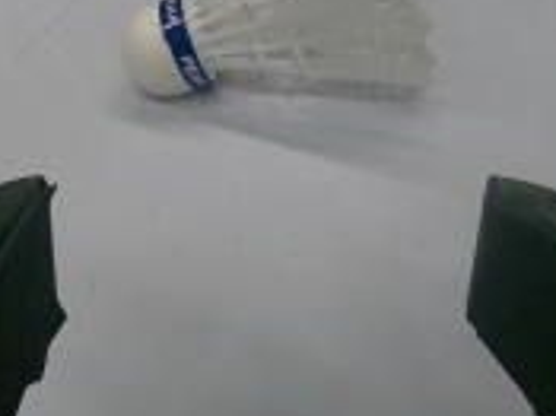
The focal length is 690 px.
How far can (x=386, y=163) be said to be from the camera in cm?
17.7

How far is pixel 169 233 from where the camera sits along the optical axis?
0.165 meters

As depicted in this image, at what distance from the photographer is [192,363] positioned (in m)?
0.142

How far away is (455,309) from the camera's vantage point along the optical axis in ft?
0.489

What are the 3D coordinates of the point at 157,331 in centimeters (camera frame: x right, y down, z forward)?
(-2.6, 2.7, 14.8)

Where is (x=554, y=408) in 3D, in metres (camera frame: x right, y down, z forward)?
(0.032, 0.023, 0.084)

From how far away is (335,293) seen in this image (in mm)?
152

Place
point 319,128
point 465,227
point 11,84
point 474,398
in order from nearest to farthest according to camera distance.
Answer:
1. point 474,398
2. point 465,227
3. point 319,128
4. point 11,84

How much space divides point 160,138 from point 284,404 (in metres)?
0.084

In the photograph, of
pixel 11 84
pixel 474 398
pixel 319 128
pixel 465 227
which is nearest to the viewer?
pixel 474 398

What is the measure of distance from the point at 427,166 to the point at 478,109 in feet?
0.084

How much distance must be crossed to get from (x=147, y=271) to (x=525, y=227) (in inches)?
3.67

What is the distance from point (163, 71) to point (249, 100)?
0.085 feet

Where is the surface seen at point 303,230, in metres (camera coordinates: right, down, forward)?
(0.006, 0.005, 0.164)

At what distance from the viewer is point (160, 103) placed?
0.196m

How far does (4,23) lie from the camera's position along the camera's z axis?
229 mm

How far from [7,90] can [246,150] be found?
0.263 feet

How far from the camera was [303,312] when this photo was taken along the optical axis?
149mm

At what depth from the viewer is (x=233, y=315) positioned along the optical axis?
14.9 cm

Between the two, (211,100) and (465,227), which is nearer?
(465,227)

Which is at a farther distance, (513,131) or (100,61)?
(100,61)

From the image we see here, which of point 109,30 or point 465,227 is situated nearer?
point 465,227

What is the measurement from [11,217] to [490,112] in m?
0.139
